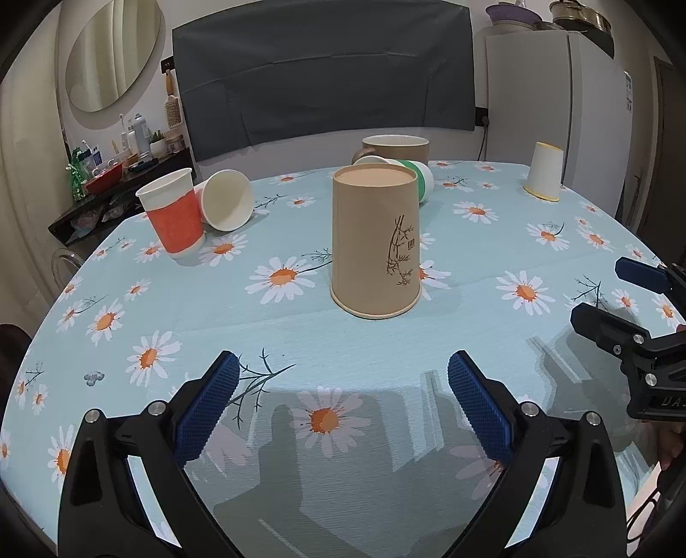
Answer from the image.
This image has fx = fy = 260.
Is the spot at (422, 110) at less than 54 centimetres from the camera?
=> No.
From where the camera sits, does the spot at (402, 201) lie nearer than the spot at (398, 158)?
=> Yes.
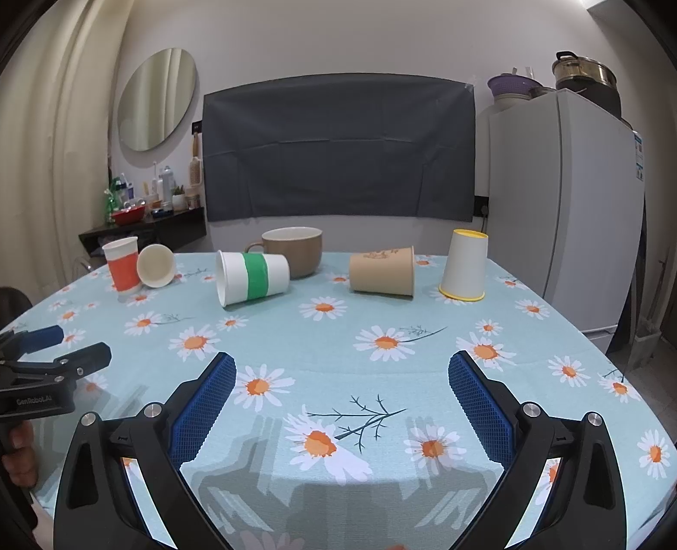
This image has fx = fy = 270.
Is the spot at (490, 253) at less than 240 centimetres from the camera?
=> Yes.
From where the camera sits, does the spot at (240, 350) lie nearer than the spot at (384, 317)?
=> Yes.
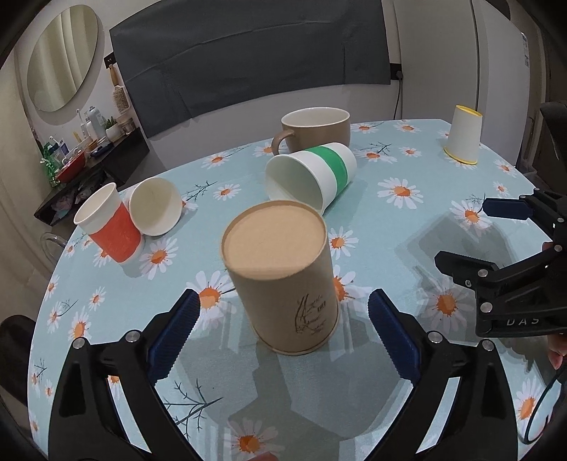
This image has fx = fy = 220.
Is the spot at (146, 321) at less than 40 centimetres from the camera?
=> Yes.
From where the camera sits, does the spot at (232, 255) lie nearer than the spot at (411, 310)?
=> Yes.
